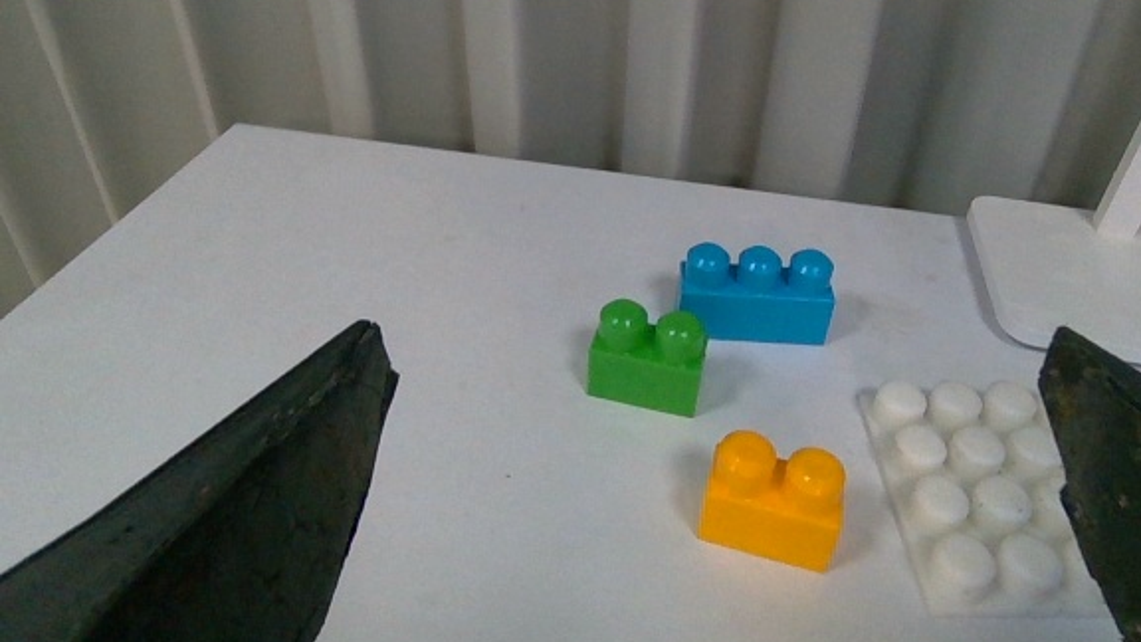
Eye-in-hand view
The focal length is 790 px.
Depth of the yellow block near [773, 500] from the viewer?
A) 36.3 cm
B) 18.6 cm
A)
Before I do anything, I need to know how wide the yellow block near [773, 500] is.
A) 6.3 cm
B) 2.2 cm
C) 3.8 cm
A)
